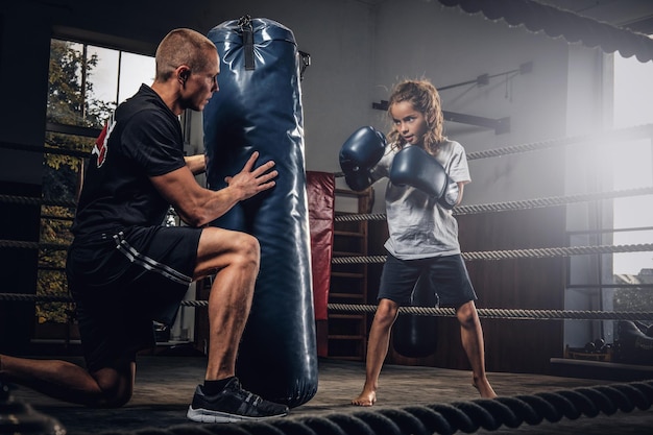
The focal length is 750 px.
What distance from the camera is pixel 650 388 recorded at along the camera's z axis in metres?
1.62

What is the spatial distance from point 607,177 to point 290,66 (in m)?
3.42

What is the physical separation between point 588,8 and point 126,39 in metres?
3.10

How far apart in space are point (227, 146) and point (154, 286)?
39 cm

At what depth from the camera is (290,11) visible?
613cm

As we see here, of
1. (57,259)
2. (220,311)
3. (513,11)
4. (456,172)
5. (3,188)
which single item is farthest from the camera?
(57,259)

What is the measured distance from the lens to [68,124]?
5145 mm

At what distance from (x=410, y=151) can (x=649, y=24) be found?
115 inches

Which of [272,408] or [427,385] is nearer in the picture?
[272,408]

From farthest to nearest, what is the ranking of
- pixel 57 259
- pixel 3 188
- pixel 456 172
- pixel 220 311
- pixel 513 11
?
pixel 57 259 > pixel 3 188 > pixel 456 172 > pixel 220 311 > pixel 513 11

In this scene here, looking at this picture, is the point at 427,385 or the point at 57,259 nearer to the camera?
the point at 427,385

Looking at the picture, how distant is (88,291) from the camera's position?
183cm

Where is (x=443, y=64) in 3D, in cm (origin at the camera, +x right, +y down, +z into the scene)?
(93, -121, 596)

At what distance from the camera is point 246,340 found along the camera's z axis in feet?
5.88

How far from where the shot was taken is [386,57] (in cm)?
654

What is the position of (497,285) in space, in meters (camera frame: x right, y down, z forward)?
(1.19, 0.47, 5.25)

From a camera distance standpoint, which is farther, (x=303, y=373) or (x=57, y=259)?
(x=57, y=259)

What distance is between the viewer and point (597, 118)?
4.90 metres

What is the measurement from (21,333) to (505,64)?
3728 mm

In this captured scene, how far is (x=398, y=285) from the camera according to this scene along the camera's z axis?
7.96 ft

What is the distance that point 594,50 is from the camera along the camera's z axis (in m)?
4.94

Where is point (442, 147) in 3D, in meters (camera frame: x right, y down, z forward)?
(0.40, -0.24, 2.57)

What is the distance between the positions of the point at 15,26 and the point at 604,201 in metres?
3.90
